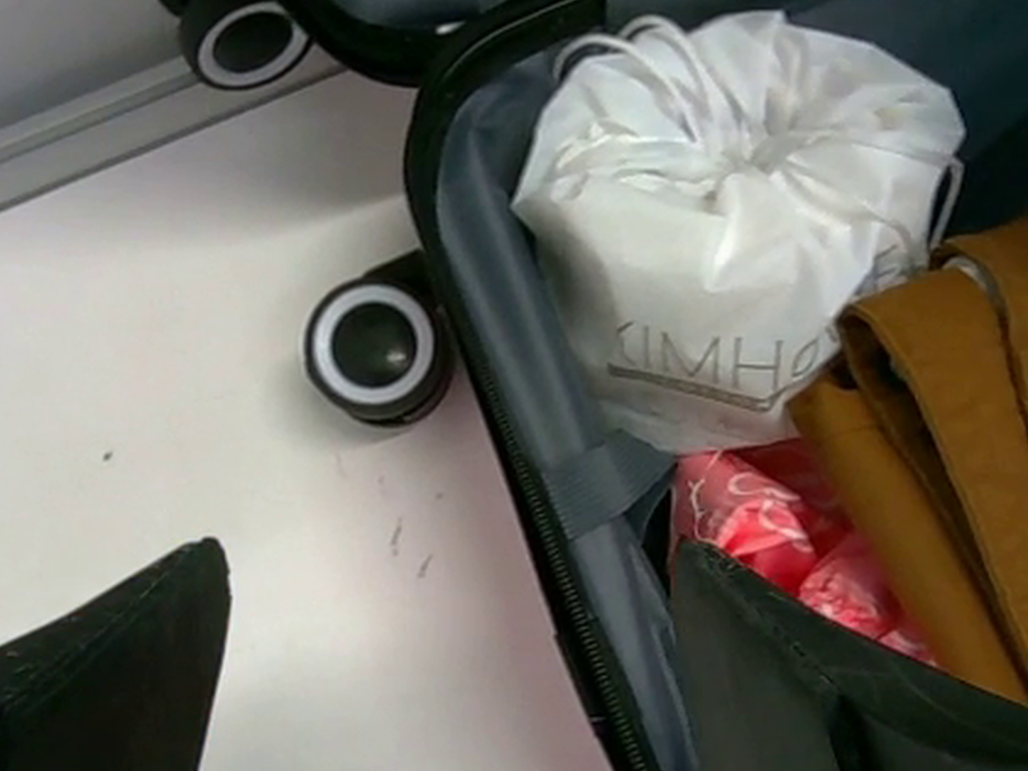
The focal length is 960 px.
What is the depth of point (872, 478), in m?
0.280
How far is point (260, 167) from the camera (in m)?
0.445
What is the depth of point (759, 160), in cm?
29.4
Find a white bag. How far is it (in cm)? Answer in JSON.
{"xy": [737, 197], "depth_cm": 27.2}
